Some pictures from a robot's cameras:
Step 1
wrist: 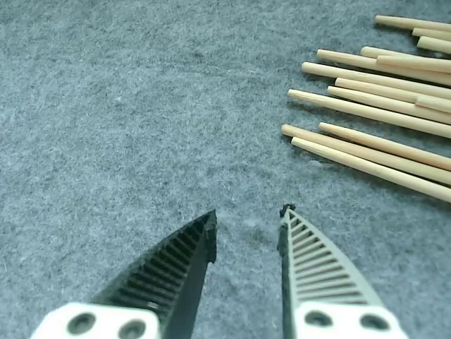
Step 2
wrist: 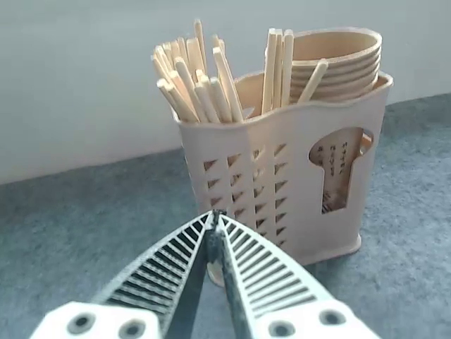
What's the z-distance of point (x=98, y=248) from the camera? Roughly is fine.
The depth is 33 cm.
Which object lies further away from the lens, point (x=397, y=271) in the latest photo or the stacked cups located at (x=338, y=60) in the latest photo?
Point (x=397, y=271) in the latest photo is the more distant one.
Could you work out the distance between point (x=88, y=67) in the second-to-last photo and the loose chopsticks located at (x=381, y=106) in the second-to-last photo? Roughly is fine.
Around 20 cm, point to point.
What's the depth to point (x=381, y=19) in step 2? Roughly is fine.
The camera is 46 cm from point (x=381, y=19) in step 2.
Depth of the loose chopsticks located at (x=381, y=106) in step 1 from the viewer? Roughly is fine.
The camera is 16 cm from the loose chopsticks located at (x=381, y=106) in step 1.
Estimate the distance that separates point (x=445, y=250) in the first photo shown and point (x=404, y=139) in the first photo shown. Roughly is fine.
Just about 5 cm.
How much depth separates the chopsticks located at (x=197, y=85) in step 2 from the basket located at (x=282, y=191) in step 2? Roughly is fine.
Just about 6 cm.
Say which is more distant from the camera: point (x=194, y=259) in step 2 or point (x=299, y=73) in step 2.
It's point (x=299, y=73) in step 2.
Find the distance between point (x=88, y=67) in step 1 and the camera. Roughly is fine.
Depth: 23 cm.
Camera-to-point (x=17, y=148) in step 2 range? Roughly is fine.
45 cm.
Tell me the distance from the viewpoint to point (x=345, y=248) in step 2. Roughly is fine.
About 29 cm from the camera.
